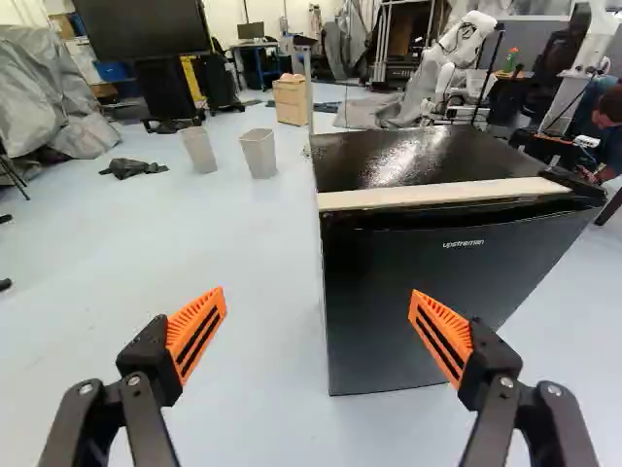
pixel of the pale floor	column 263, row 410
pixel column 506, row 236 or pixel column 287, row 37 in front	pixel column 506, row 236
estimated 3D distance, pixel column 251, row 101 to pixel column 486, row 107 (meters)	5.09
